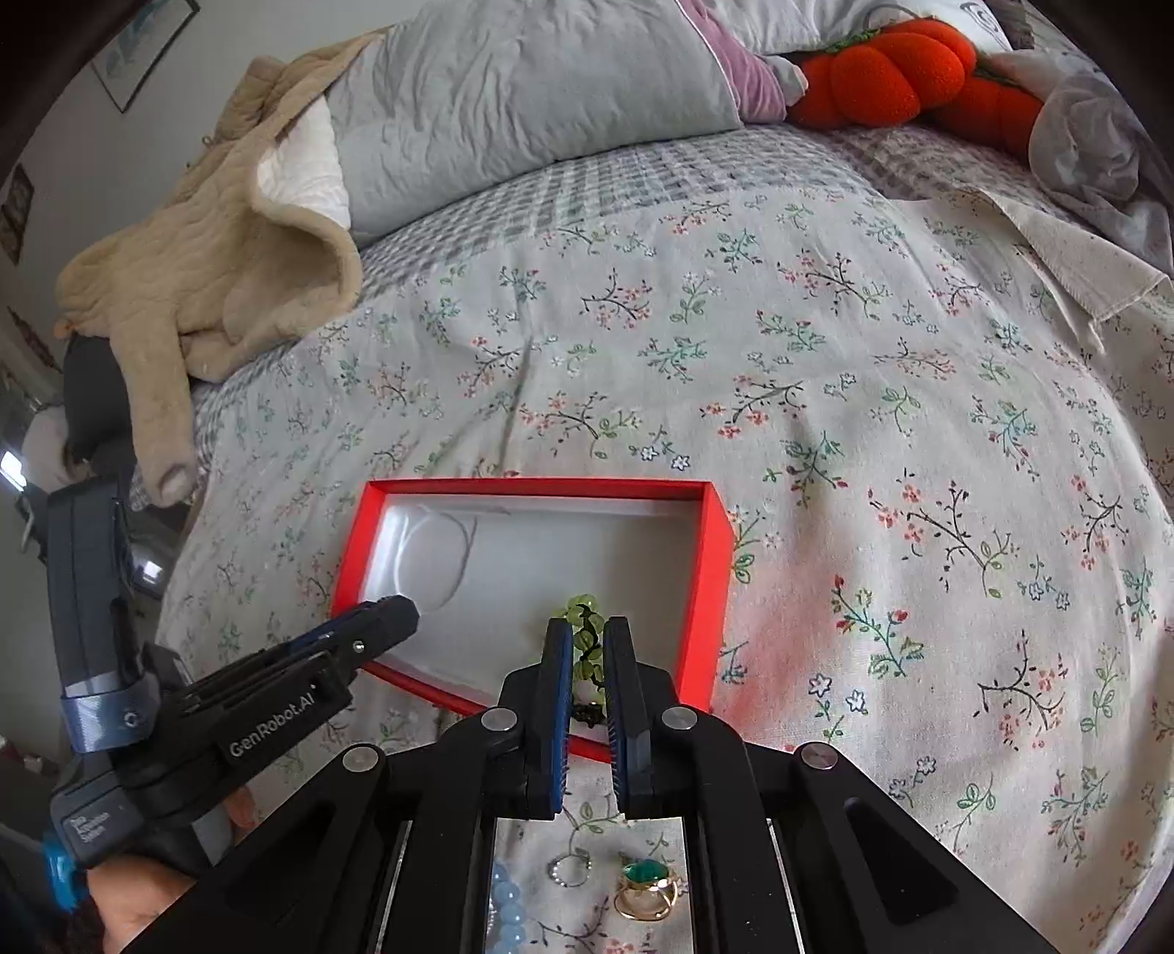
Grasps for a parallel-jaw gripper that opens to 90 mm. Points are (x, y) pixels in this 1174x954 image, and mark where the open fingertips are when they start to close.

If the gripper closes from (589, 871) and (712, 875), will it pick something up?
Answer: Yes

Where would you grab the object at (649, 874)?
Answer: [[635, 836], [663, 903]]

